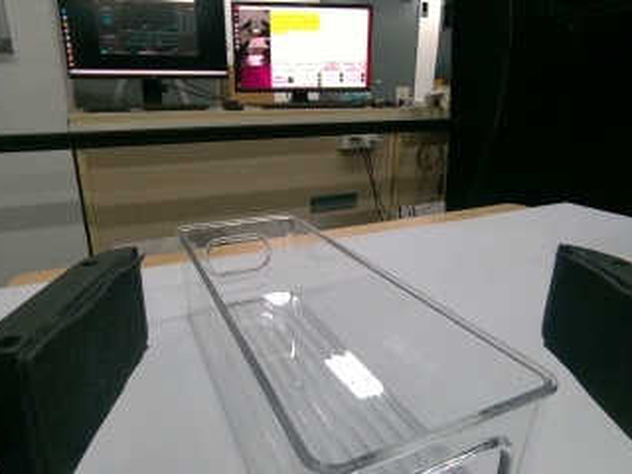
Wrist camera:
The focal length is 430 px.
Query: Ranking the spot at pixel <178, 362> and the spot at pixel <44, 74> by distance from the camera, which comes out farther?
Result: spot at pixel <44, 74>
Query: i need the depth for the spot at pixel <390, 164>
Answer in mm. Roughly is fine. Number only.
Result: 1824
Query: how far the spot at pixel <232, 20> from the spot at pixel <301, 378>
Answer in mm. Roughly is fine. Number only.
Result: 1782
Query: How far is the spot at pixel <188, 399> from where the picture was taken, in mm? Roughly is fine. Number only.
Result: 258
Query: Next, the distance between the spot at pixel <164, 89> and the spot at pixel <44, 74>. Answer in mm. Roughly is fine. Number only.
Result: 672
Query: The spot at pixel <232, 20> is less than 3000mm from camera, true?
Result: yes
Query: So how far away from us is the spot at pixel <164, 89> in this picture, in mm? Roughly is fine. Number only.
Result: 1809
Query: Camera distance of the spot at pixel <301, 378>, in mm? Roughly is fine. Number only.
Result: 274
